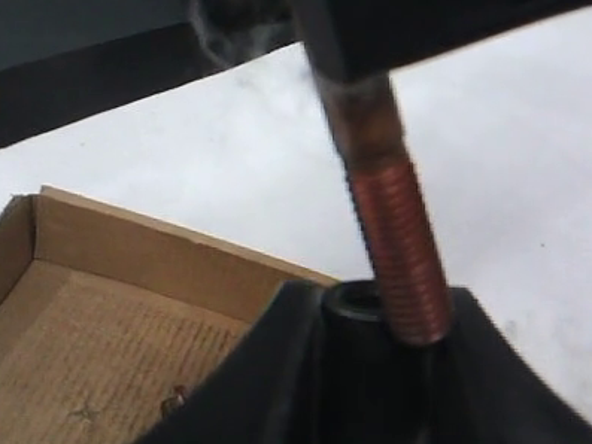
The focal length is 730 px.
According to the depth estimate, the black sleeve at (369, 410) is 0.11 m from the camera.
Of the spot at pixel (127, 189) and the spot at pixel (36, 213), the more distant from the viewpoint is the spot at pixel (127, 189).
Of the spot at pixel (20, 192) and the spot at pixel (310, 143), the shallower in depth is the spot at pixel (20, 192).
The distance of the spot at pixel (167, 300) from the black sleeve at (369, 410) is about 0.25 m.
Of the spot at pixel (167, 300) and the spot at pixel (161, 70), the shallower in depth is the spot at pixel (167, 300).
